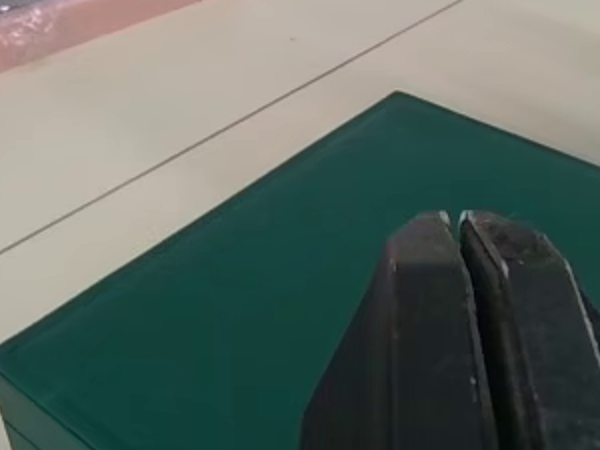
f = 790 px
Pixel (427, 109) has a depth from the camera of 14.4 in.
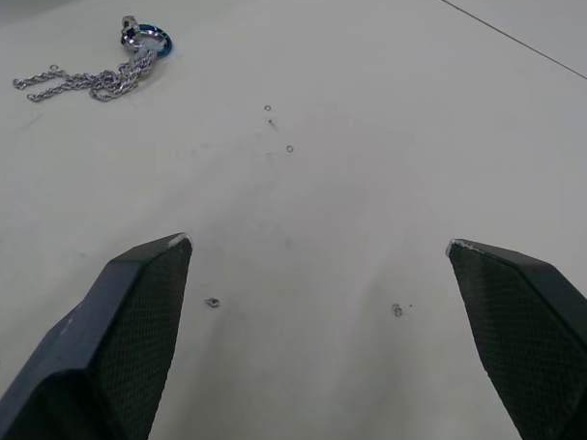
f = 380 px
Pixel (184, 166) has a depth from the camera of 5.9 in.
